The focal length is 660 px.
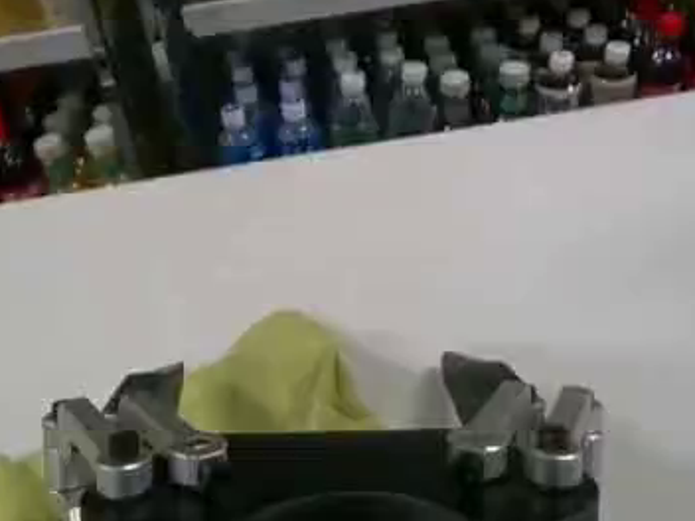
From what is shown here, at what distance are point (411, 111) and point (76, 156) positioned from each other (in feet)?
1.541

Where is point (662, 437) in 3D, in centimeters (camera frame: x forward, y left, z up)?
(20.8, -9.6, -5.4)

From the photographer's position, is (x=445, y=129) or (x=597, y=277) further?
(x=445, y=129)

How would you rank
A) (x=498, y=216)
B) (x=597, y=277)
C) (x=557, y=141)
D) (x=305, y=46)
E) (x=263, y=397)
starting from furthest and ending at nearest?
(x=305, y=46)
(x=557, y=141)
(x=498, y=216)
(x=597, y=277)
(x=263, y=397)

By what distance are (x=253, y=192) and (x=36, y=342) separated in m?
0.125

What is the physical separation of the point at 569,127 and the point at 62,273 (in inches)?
10.46

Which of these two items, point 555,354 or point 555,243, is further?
point 555,243

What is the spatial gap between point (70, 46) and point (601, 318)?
0.718 metres

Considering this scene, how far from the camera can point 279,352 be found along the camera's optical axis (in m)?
0.241

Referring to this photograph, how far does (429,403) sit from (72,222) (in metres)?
0.203

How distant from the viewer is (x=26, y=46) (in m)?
0.746

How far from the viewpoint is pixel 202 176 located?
34.1cm

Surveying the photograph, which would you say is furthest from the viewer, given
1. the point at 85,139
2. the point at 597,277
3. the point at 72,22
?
the point at 85,139

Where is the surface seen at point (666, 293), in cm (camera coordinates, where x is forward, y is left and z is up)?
(25.5, -12.0, -1.2)

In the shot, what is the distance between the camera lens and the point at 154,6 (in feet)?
2.303

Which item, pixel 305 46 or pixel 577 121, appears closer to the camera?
pixel 577 121

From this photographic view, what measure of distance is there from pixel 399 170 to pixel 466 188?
3.6cm

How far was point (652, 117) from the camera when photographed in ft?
1.150

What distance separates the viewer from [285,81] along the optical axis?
933 millimetres

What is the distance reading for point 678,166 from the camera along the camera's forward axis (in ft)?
1.039

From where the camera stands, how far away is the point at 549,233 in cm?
28.7

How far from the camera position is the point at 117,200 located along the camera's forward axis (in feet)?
1.090

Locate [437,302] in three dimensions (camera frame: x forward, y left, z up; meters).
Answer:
(0.260, -0.035, -0.016)
